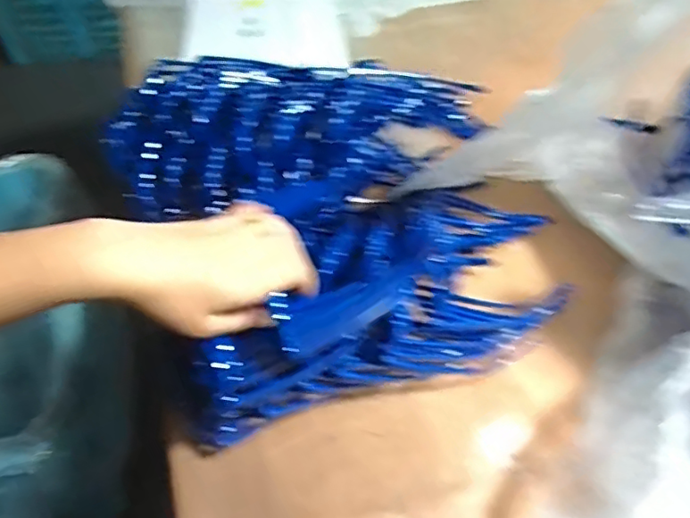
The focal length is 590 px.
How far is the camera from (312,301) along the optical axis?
40.5cm

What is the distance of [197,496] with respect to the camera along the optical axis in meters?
0.399

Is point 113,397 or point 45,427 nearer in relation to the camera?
point 45,427

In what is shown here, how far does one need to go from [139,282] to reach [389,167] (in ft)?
1.031

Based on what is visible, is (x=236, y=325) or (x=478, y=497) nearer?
(x=236, y=325)

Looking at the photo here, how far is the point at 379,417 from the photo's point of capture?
0.441 metres

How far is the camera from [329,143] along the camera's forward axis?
53.7cm

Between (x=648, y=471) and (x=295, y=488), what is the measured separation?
215mm

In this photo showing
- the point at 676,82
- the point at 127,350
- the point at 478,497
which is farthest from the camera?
the point at 127,350

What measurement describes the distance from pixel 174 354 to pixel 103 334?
0.081 meters

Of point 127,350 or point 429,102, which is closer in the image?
point 429,102

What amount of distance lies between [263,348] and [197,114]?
25.5cm

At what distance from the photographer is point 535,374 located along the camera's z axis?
46.8cm

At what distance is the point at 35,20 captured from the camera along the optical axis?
175.5 cm

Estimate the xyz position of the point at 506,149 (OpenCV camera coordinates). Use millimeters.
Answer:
(117, -79, 438)

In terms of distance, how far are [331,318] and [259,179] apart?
183 mm

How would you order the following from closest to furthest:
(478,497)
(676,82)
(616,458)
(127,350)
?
1. (616,458)
2. (478,497)
3. (676,82)
4. (127,350)

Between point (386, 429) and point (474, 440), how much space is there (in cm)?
6.3

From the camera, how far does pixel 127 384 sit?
650mm

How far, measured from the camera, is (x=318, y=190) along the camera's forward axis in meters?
0.488

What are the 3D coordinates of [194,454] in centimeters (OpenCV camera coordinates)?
(-10.8, 13.9, 41.5)

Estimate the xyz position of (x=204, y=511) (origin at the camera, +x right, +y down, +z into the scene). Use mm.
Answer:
(-95, 171, 394)

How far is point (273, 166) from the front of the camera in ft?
1.765
